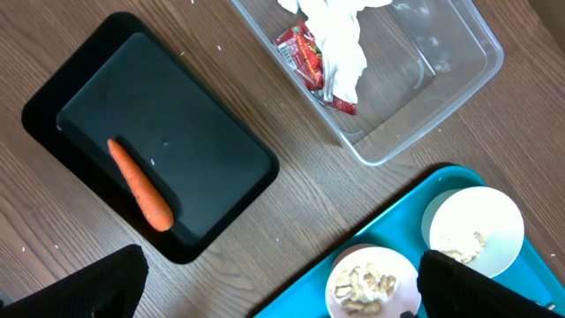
Pick the nearer of pixel (x=433, y=24) and pixel (x=529, y=170).
pixel (x=433, y=24)
Pick the nearer of pixel (x=126, y=273) and pixel (x=233, y=218).
pixel (x=126, y=273)
Let me know the depth of pixel (x=59, y=85). Roughly is fine. Don't use digits.
thirty-six centimetres
What's the depth of pixel (x=312, y=272) in this frame? Roughly is fine. Don't use digits.
thirty-nine centimetres
Pixel (x=231, y=90) is how far from the camera? Roughly is fine. Don't use digits.
thirty-eight centimetres
